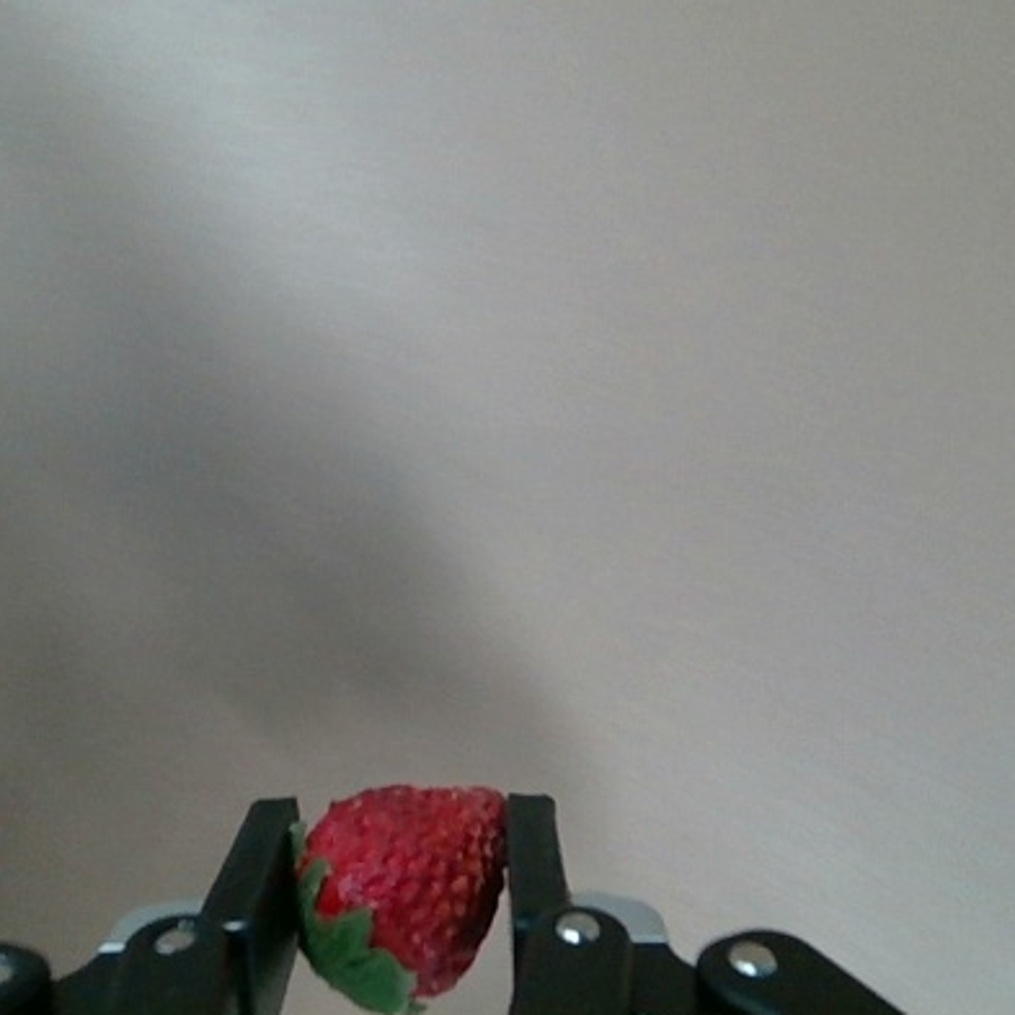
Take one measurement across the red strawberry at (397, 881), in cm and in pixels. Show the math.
True size ≈ 3.2 cm
Edges: (397, 786), (397, 1013)
Size in pixels = 1013 - 786 = 227 px
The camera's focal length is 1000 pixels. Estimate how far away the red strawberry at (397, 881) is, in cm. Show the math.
Distance = focal length · true size / size in pixels = 1000 · 3.2 / 227 = 14.1 cm
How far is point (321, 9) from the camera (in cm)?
26.3
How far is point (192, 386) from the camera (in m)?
0.248
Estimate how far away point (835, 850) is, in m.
0.218
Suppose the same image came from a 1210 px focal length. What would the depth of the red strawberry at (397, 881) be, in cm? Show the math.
Distance = focal length · true size / size in pixels = 1210 · 3.2 / 227 = 17.1 cm
